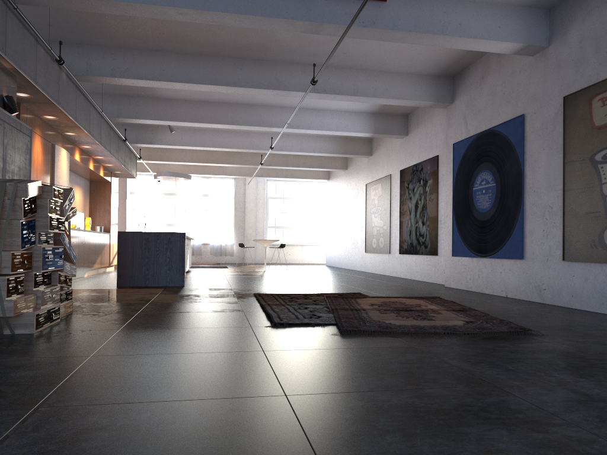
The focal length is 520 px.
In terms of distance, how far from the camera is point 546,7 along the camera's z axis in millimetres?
7018

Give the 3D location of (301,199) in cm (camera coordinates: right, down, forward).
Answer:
(-112, -179, 2405)

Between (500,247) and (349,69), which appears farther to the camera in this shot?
(349,69)

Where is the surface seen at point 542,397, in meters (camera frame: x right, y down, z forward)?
(1.05, 0.77, 2.54)

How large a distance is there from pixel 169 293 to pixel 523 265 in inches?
206

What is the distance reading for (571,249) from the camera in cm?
656

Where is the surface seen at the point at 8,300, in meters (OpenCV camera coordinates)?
(-2.39, 0.47, 3.96)

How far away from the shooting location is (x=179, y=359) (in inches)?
130

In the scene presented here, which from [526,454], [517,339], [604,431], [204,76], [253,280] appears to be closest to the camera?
[526,454]

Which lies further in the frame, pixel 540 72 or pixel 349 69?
pixel 349 69

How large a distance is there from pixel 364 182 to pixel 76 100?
935 cm

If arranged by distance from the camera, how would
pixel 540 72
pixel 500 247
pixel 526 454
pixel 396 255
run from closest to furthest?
pixel 526 454, pixel 540 72, pixel 500 247, pixel 396 255

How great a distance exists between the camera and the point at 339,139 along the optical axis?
1542 cm

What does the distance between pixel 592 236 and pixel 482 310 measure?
1.58 m

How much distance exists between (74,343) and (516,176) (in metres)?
6.35

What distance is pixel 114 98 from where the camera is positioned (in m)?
11.3

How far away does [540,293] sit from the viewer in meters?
7.18

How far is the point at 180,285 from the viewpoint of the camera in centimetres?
935

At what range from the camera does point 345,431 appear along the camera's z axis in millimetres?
2038

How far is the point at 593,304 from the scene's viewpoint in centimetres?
620

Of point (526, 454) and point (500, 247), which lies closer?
point (526, 454)

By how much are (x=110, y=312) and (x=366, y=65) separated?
6174 millimetres

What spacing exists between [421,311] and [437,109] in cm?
664
